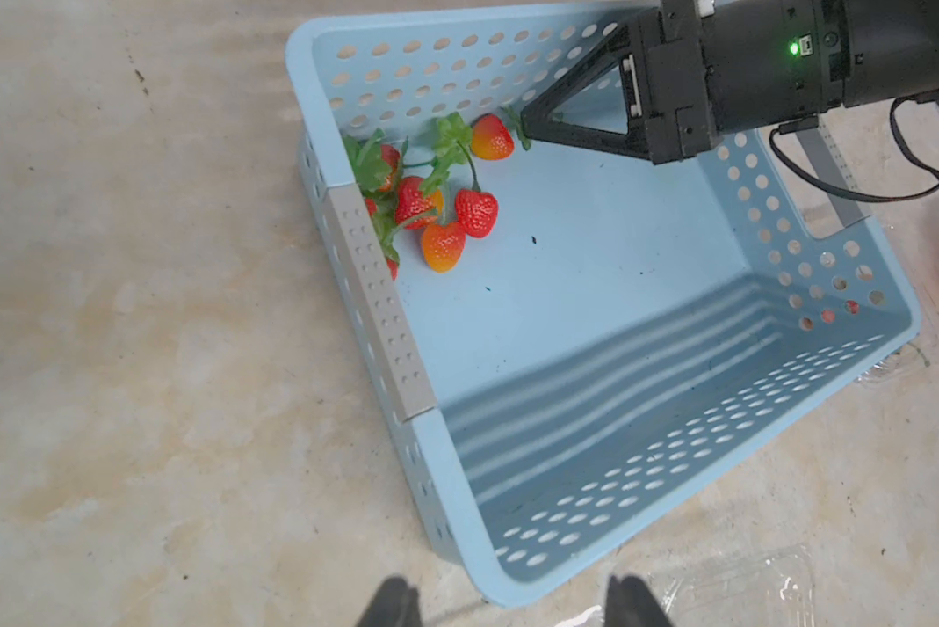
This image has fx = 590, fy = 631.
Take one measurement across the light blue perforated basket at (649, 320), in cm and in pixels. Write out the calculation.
Actual size ≈ 21.6 cm
Edges: (403, 14), (717, 476)
Size in pixels = √((717 - 403)² + (476 - 14)²) = 559 px
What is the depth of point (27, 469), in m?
0.207
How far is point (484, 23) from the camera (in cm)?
25.5
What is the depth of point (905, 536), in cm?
38.4
